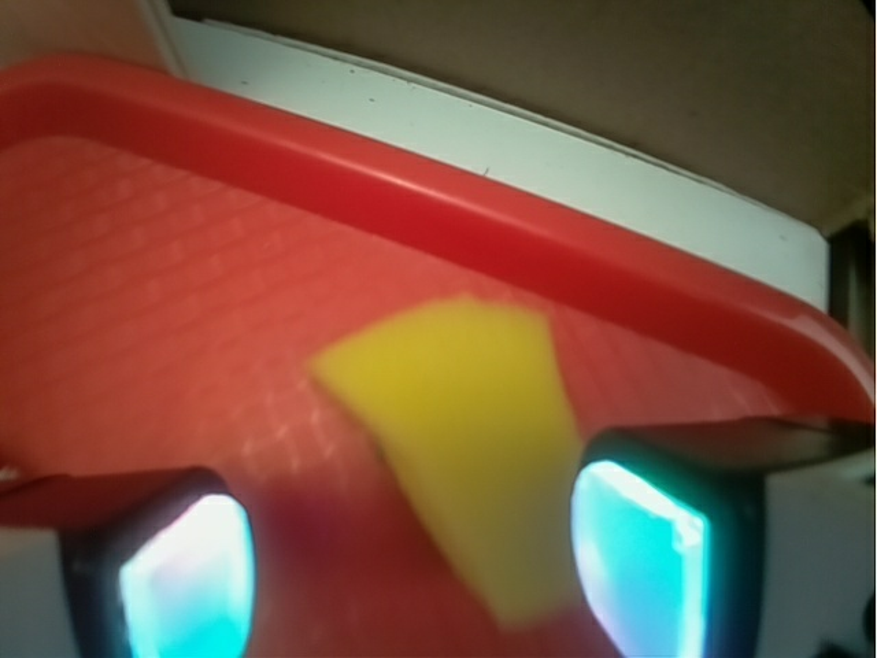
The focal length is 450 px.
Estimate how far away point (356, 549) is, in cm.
9.7
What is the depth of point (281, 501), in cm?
9.8
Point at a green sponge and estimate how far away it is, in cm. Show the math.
Pixel: (467, 437)
Edge pixels: (410, 502), (565, 390)
Size in the image = √((565 - 410)² + (502 - 390)²) = 191 px
Actual size ≈ 4.6 cm
Depth = focal length · actual size / size in the image = 450 · 4.6 / 191 = 10.8 cm
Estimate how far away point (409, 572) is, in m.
0.096
